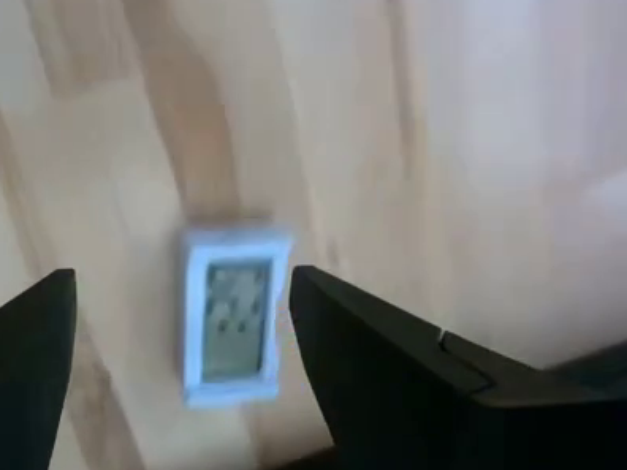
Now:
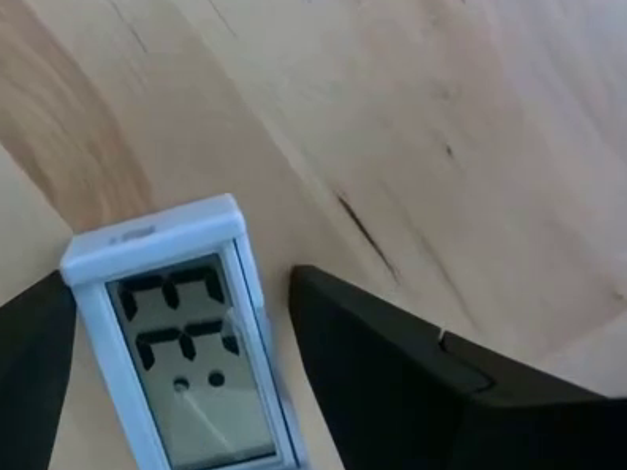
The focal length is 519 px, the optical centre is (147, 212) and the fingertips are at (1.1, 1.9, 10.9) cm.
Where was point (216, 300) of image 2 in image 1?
[257, 286]
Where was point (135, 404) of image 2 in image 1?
[197, 332]
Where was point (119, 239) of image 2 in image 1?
[223, 243]
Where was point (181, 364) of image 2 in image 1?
[225, 316]
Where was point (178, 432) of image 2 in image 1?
[210, 354]
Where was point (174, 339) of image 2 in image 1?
[227, 301]
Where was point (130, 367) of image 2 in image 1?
[200, 312]
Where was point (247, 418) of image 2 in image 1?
[250, 352]
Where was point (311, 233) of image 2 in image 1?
[304, 242]
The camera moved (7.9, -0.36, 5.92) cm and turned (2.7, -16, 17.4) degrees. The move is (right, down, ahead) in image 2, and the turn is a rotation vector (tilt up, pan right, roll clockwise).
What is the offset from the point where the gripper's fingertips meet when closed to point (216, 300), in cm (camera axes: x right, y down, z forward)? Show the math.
Match in image 1: (257, 286)
Lens distortion: small
Corrected for the turn = (257, 286) rotated by (-2.7, 16, -17.4) degrees = (446, 256)
Disparity in x = 446 - 216 = 230 px
Pixels from centre = 446 - 147 = 299 px
Depth = (focal length · move right - pixels from centre · move ahead) / disparity = (519 · 7.9 - 299 · 5.92) / 230 = (4100.1 - 1770.08) / 230 = 2330.02 / 230 = 10.1 cm
Right of the camera = (x - centre x) · depth / focal length = (216 - 147) · 10.1 / 519 = 1.3 cm
Down from the camera = (y - centre y) · depth / focal length = (300 - 212) · 10.1 / 519 = 1.7 cm
From the fingertips = (right, down, depth) - fingertips = (1.3, 1.7, 10.1) - (1.1, 1.9, 10.9) = (0.2, -0.2, -0.8) cm
Is that point where the fingertips would close? yes
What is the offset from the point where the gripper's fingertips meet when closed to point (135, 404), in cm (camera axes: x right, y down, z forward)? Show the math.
Match in image 1: (197, 332)
Lens distortion: small
Corrected for the turn = (197, 332) rotated by (-2.7, 16, -17.4) degrees = (393, 323)
Disparity in x = 393 - 135 = 258 px
Pixels from centre = 393 - 147 = 246 px
Depth = (focal length · move right - pixels from centre · move ahead) / disparity = (519 · 7.9 - 246 · 5.92) / 258 = (4100.1 - 1456.32) / 258 = 2643.78 / 258 = 10.2 cm
Right of the camera = (x - centre x) · depth / focal length = (135 - 147) · 10.2 / 519 = -0.2 cm
Down from the camera = (y - centre y) · depth / focal length = (404 - 212) · 10.2 / 519 = 3.8 cm
From the fingertips = (right, down, depth) - fingertips = (-0.2, 3.8, 10.2) - (1.1, 1.9, 10.9) = (-1.3, 1.9, -0.7) cm
Is that point where the fingertips would close? maybe
